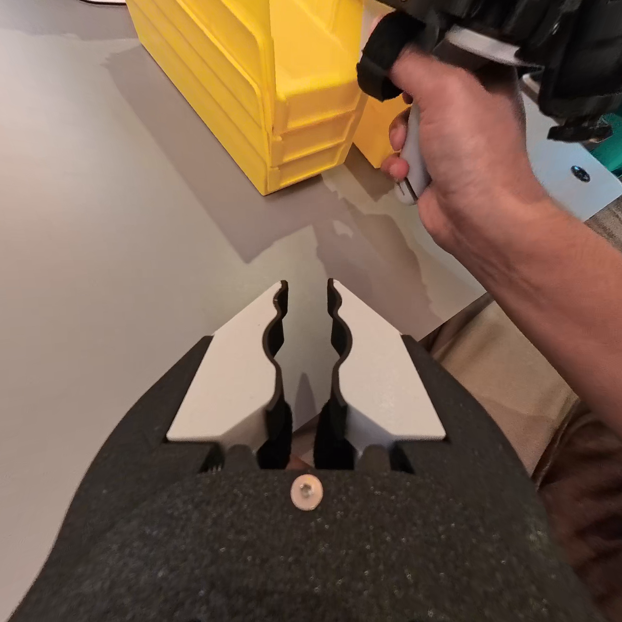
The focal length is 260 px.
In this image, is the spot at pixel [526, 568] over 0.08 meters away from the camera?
No.
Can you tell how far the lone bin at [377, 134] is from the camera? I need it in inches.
11 inches.
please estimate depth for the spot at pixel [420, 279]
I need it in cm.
27 centimeters.
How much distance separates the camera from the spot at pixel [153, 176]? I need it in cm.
25 centimeters.
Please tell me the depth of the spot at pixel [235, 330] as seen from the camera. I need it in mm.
98 millimeters.
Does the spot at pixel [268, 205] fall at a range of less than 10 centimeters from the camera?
No.
